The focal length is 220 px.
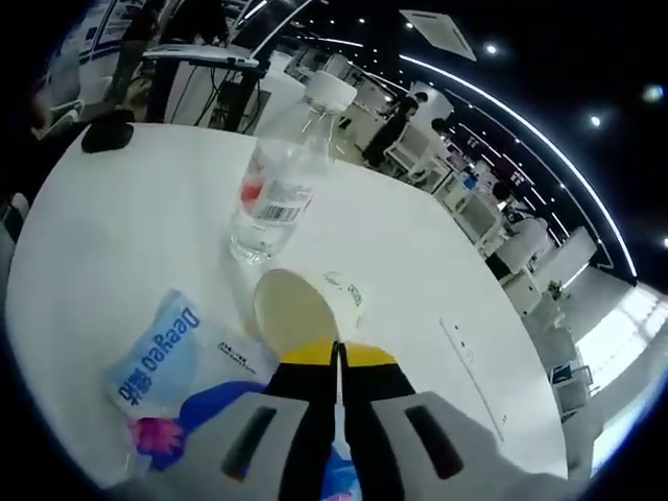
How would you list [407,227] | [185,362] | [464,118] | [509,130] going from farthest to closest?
[464,118], [509,130], [407,227], [185,362]

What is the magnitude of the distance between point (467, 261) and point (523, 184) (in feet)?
8.669

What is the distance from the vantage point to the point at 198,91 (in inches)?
42.08

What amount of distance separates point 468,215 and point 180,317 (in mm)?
2467

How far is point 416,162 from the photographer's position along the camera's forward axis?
8.180 ft

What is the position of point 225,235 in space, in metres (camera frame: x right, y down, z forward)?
(-0.118, -0.012, 0.211)

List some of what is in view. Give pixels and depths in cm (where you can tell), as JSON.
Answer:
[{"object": "blue-and-white packet", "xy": [179, 354], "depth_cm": 10.7}, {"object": "water bottle", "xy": [283, 172]}, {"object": "paper cup", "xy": [304, 305], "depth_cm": 13.6}]

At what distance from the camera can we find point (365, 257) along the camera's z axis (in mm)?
320

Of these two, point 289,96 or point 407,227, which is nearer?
point 407,227

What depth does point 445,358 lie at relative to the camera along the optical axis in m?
0.260

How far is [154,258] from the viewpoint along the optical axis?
147mm

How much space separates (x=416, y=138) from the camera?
94.44 inches

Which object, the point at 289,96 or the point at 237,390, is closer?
the point at 237,390

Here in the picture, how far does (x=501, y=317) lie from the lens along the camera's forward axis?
1.590 feet

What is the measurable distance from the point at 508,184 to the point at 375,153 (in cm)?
217.2

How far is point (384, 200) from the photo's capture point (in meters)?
0.520

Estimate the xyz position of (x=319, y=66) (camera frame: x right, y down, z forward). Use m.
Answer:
(-0.478, -4.740, 4.343)

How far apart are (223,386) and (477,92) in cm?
515.4
